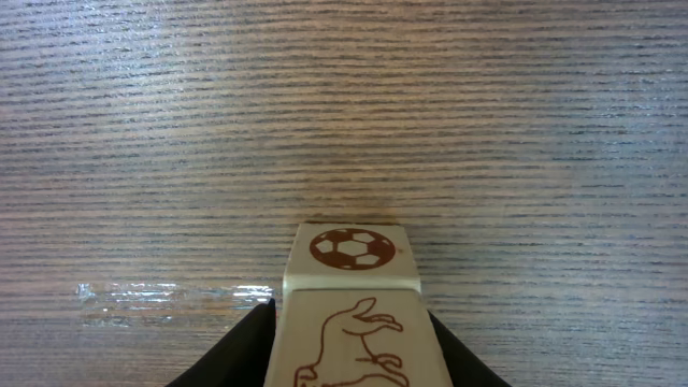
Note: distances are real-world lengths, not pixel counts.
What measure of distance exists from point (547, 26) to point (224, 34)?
8.1 centimetres

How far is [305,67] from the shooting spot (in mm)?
91

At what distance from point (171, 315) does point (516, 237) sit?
0.117 meters

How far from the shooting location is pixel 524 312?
0.373ft

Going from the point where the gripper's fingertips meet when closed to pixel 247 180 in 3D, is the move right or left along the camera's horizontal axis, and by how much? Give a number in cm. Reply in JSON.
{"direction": "left", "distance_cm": 2.7}

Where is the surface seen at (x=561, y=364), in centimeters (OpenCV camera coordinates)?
(7.7, 6.0, 12.1)

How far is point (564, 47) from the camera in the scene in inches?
3.39

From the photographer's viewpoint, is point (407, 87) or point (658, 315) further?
point (658, 315)

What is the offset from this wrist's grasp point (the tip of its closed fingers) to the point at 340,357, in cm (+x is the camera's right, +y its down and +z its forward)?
(0.0, -0.6, -3.5)

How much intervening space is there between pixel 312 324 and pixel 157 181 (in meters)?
0.068

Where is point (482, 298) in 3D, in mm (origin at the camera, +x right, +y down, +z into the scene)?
(46, 34, 113)

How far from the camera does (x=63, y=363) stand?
0.131 meters

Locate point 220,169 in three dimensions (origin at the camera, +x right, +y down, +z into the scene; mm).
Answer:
(-35, -7, 101)

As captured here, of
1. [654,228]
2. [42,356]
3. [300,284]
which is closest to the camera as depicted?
[300,284]

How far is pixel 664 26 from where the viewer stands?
0.084m

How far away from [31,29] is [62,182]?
42 mm

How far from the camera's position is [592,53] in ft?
0.283

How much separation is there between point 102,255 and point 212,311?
40 millimetres

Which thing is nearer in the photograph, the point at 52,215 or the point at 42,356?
the point at 52,215

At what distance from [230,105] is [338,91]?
3.0 centimetres

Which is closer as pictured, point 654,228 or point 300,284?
point 300,284

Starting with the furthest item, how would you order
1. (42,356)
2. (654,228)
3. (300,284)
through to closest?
(42,356)
(654,228)
(300,284)

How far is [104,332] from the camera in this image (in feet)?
0.410

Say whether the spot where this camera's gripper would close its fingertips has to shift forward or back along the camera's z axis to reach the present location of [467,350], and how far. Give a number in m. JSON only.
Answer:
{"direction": "back", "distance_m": 0.028}

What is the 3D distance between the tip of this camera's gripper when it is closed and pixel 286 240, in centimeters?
2.9

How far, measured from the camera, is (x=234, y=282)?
0.377ft

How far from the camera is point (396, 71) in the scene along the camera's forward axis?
0.090 meters
